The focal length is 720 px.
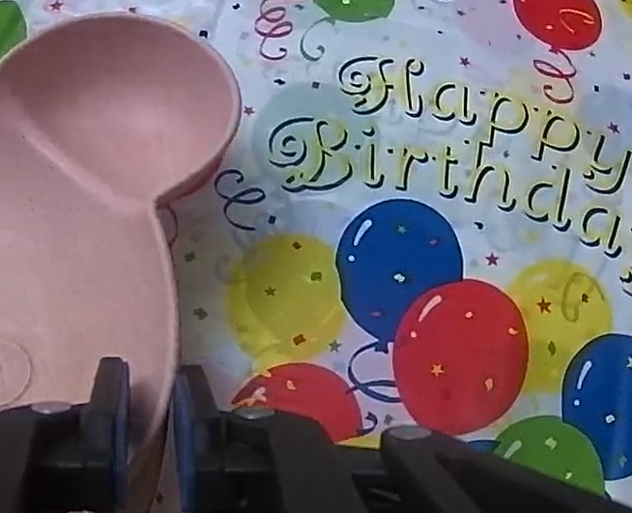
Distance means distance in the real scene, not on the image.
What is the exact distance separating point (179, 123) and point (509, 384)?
126mm

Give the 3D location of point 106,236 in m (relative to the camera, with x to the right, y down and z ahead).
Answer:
(-0.051, -0.005, 0.170)

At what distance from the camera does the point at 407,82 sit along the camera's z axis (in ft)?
0.885

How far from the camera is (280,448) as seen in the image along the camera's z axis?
92mm

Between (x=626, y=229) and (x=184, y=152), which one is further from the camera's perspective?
(x=626, y=229)

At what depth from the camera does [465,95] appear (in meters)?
0.270

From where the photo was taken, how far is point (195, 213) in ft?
0.765

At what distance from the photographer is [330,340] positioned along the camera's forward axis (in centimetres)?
21.7

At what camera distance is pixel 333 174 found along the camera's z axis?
0.246 metres

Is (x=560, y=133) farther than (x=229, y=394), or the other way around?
(x=560, y=133)

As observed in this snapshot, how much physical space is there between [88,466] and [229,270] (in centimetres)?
13.7

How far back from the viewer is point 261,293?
223 mm

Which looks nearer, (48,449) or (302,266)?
(48,449)

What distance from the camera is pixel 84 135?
0.592 feet

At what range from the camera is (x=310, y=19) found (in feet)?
0.923

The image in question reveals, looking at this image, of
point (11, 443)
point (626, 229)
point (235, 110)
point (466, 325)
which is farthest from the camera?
point (626, 229)

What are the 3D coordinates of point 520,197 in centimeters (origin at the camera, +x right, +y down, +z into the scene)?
(7.4, -2.0, 24.9)

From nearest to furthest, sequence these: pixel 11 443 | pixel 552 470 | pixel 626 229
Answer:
pixel 11 443 → pixel 552 470 → pixel 626 229

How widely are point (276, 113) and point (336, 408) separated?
0.357 ft

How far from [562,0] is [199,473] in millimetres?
287

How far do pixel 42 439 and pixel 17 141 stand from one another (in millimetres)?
112

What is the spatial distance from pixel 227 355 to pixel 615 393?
125 millimetres

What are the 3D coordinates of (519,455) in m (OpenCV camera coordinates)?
(0.063, 0.059, 0.205)
